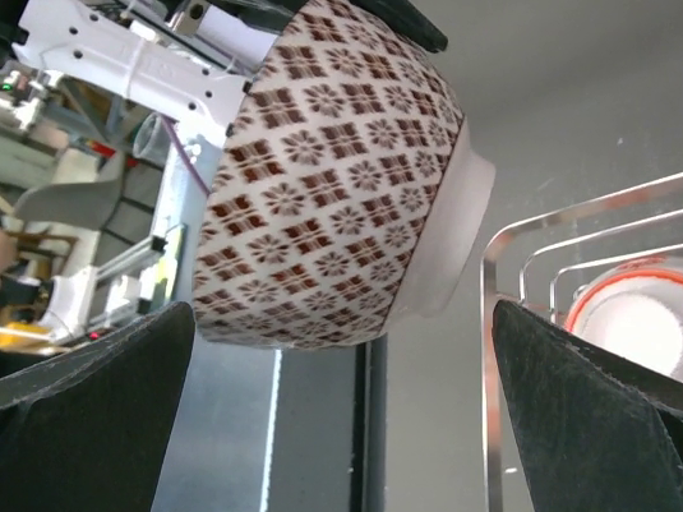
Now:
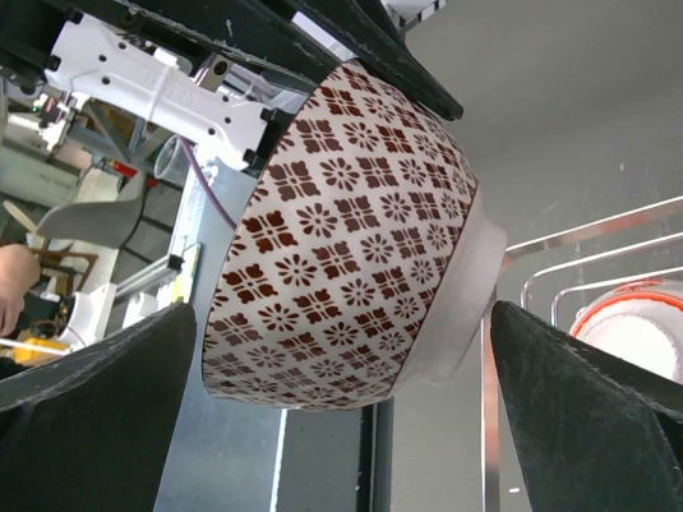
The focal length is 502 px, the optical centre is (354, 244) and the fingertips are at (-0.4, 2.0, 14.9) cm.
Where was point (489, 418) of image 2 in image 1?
[490, 397]
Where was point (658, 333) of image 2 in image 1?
[665, 312]
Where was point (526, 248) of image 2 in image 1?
[525, 226]
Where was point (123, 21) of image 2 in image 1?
out of view
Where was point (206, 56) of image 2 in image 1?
out of view
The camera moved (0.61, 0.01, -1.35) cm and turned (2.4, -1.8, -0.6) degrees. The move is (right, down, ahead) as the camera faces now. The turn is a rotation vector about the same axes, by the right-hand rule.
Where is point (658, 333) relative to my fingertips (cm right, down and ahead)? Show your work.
In image 1: (665, 312)
Lens distortion: small
With the camera's turn undone = (665, 312) rotated by (-2.4, 1.8, 0.6) degrees = (689, 339)
Shift in x = 689 - 658 = 31 px
Pixels from centre = 689 - 354 = 335 px
Depth = (focal length × move right - pixels from centre × move ahead) / shift = (502 × 0.61 - 335 × (-1.35)) / 31 = (306.22 - (-452.25)) / 31 = 758.47 / 31 = 24.5 cm
Right of the camera ≈ 15.0 cm
Down from the camera ≈ 4.4 cm
From the fingertips = (right, down, depth) - fingertips = (15.0, 4.4, 24.5) - (-0.4, 2.0, 14.9) = (15.4, 2.4, 9.6) cm
Between the fingers? no
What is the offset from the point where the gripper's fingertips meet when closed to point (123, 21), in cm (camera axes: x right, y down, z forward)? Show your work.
In image 1: out of view, so can't triangulate
Depth by eye ≈ 14.6 cm
Right of the camera = (x - centre x) × depth / focal length = (123 - 354) × 14.6 / 502 = -6.7 cm
Down from the camera = (y - centre y) × depth / focal length = (21 - 244) × 14.6 / 502 = -6.5 cm
From the fingertips = (right, down, depth) - fingertips = (-6.7, -6.5, 14.6) - (-0.4, 2.0, 14.9) = (-6.3, -8.5, -0.3) cm
Between the fingers? no
